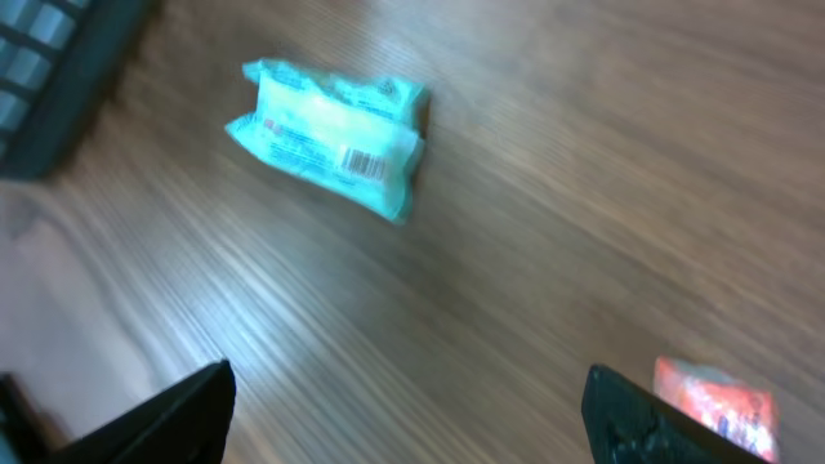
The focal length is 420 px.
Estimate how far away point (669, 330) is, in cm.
19.8
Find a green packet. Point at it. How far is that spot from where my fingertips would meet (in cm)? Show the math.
Where the fingertips would meet: pixel (407, 384), depth ~ 9.5 cm
Green packet: pixel (330, 129), depth ~ 23.5 cm
Ahead = object depth - fingertip depth = 23.5 - 9.5 = 14.0 cm
Right of the fingertips ~ -4.4 cm
Down from the fingertips ~ -9.2 cm
Straight-line distance = sqrt(ahead**2 + right**2 + down**2) = sqrt(14.0**2 + (-4.4)**2 + (-9.2)**2) = 17.3 cm
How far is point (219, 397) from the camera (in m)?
0.088
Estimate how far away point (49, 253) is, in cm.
34.9
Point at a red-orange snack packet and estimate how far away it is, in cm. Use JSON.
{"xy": [731, 407], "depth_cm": 18.4}
